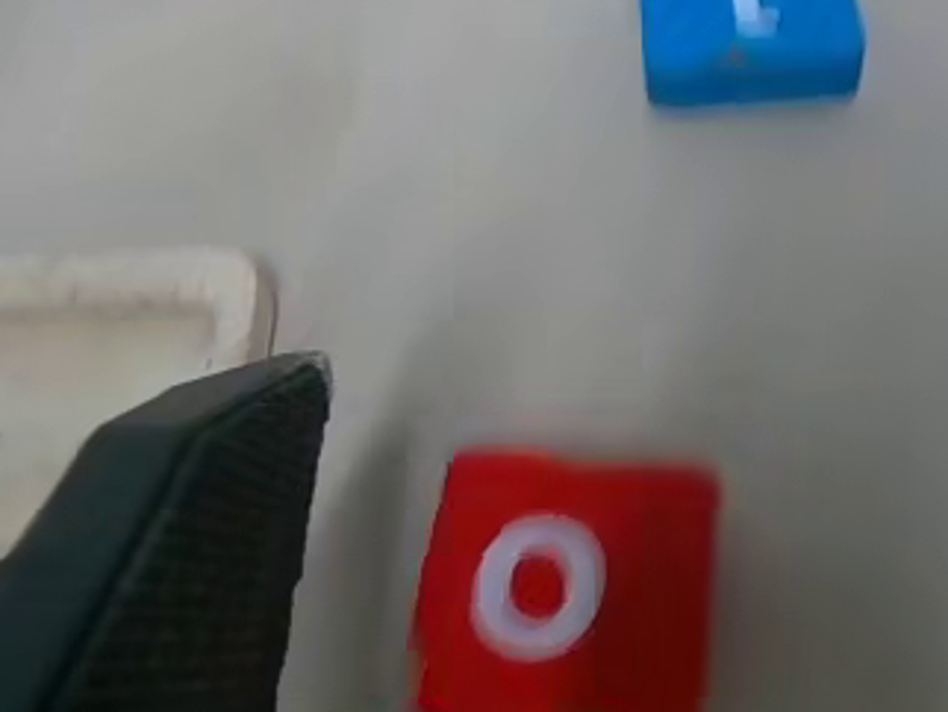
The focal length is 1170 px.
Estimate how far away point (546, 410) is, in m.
0.132
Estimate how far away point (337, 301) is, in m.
0.145
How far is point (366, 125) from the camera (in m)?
0.160
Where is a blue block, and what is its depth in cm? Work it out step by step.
Location: (749, 7)
Edge pixels: (644, 19), (855, 1)
Apparent size = √((855 − 644)² + (19 − 1)²) = 212 px
True size ≈ 2.7 cm
Distance = focal length × true size / apparent size = 1170 × 2.7 / 212 = 14.9 cm
